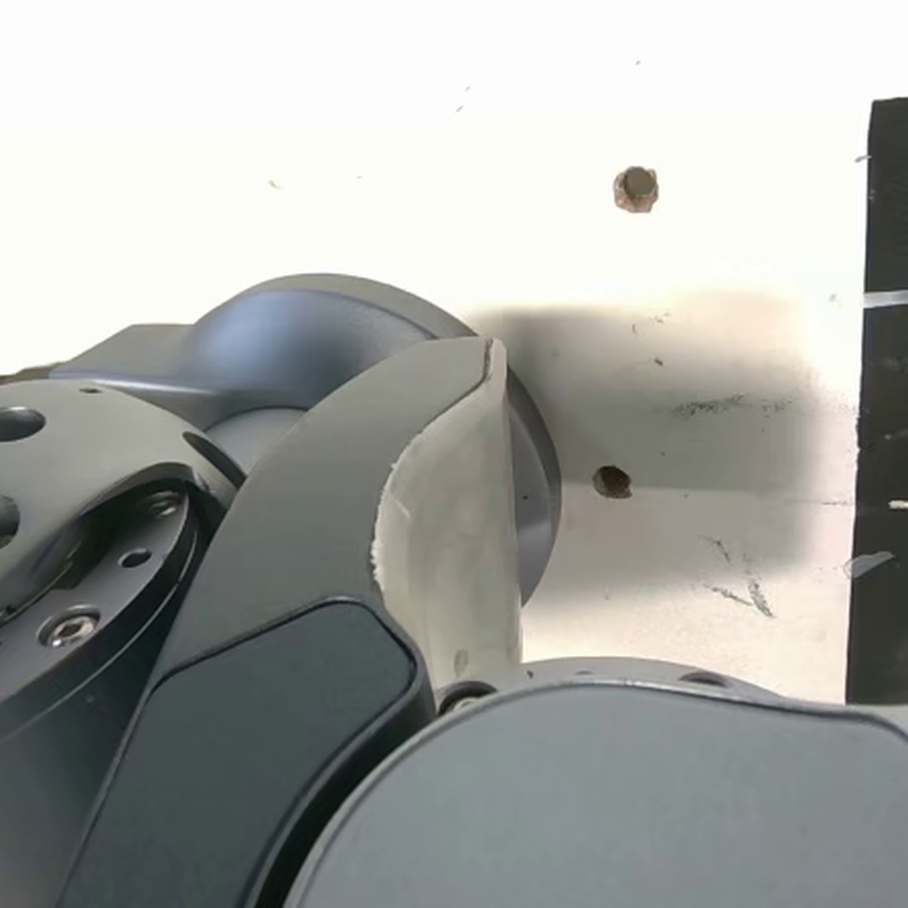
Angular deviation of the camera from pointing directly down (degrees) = 37
